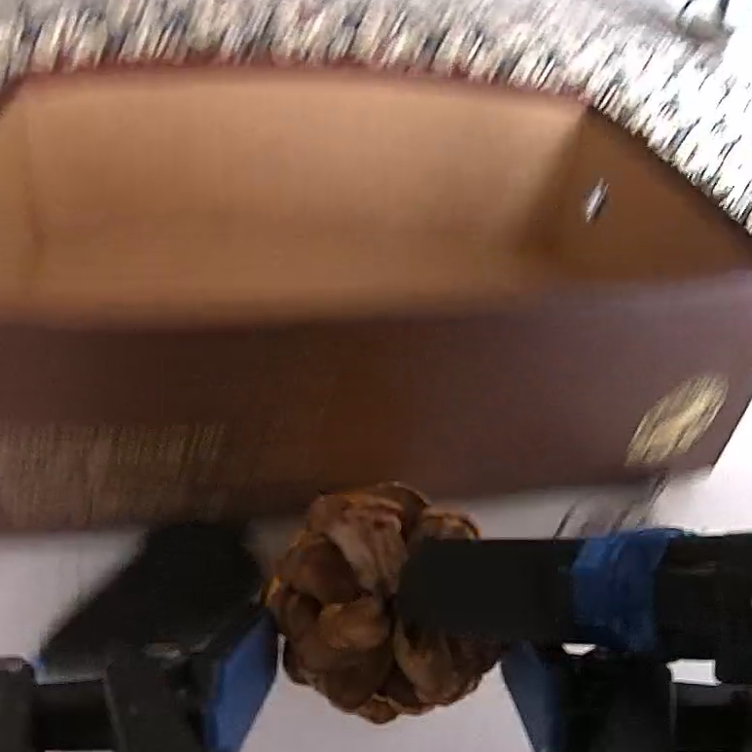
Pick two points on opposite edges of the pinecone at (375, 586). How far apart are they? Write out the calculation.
Physical size ~ 4.6 cm
Edges: (357, 491), (400, 714)
Size in the image = sqrt((400 - 357)**2 + (714 - 491)**2) = 227 px
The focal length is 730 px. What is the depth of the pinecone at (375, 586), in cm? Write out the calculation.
Depth = focal length * physical size / size in the image = 730 * 4.6 / 227 = 14.8 cm
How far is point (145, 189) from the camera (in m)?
0.344
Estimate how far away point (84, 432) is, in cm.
18.9
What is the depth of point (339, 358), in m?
0.194
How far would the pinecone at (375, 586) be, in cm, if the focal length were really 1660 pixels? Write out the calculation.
Depth = focal length * physical size / size in the image = 1660 * 4.6 / 227 = 33.6 cm
